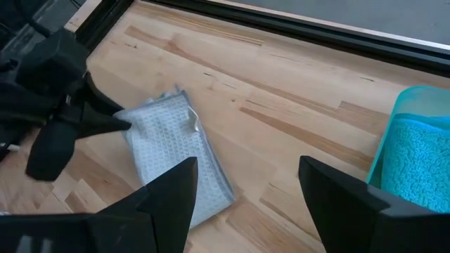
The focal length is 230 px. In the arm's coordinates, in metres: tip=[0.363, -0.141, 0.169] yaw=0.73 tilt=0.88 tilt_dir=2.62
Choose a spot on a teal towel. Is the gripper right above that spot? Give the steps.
Teal towel: pixel (416, 160)
Where the gripper would land: (293, 208)
Error right in the image ≈ 0.114 m
Error up in the image ≈ 0.031 m
Image right, in the arm's axes = (cos(yaw), sin(yaw)) = (cos(0.73), sin(0.73)) = (0.745, 0.667)
Image up, in the arm's axes = (-sin(yaw), cos(yaw)) = (-0.667, 0.745)
Move = error right × image right + error up × image up = 0.114 × (0.745, 0.667) + 0.031 × (-0.667, 0.745) = (0.064, 0.099) m
New position = tip + move = (0.363, -0.141) + (0.064, 0.099) = (0.427, -0.042) m
Length of the move = √(0.064² + 0.099²) = 0.118 m
Lined up (within 0.02 m)? 0.118 ≥ 0.02, so no
